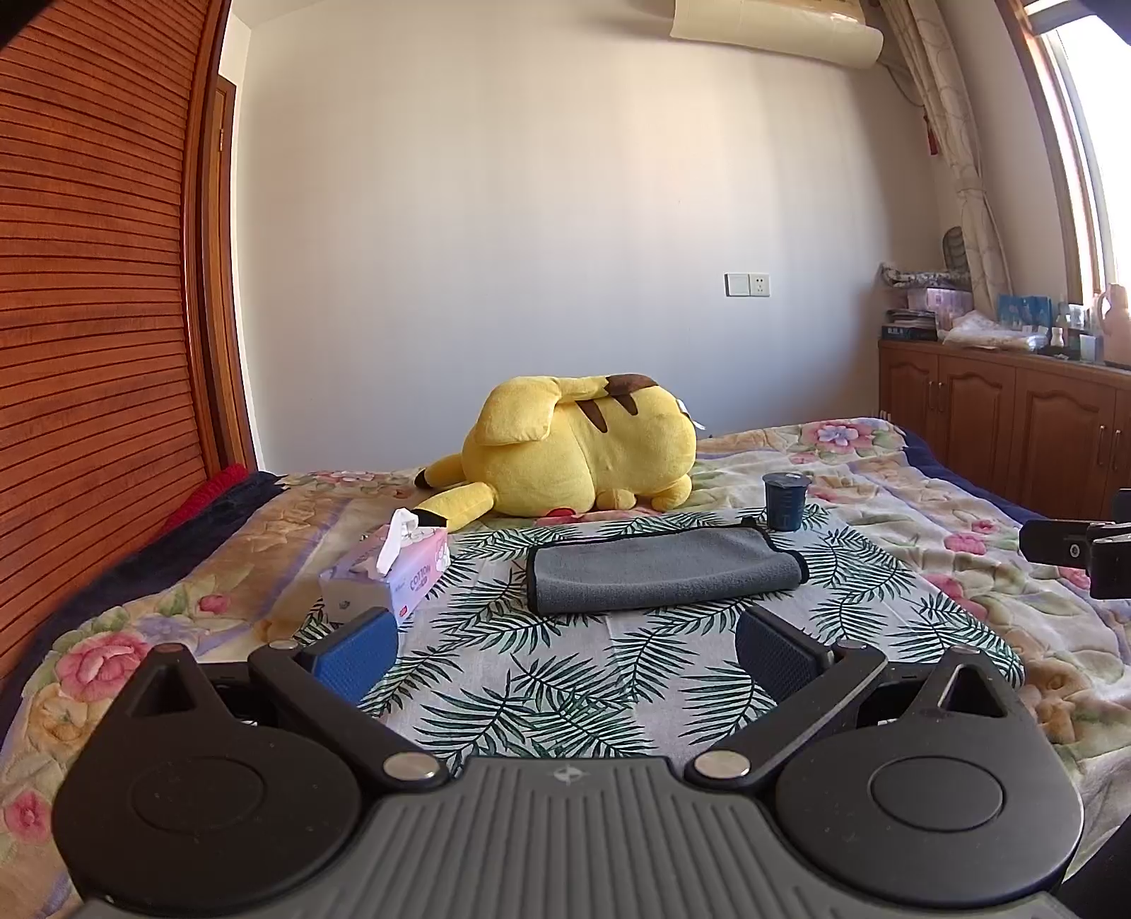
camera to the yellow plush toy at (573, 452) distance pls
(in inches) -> About 31.9 inches.
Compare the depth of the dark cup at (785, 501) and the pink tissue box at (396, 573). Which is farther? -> The dark cup is the more distant one.
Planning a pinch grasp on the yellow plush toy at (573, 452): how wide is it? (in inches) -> Roughly 8.2 inches.
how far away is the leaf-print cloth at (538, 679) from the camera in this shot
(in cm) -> Around 40.2 centimeters.
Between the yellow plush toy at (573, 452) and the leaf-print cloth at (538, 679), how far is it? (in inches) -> The distance is about 18.2 inches.
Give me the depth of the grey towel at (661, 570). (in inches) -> 21.8 inches from the camera.
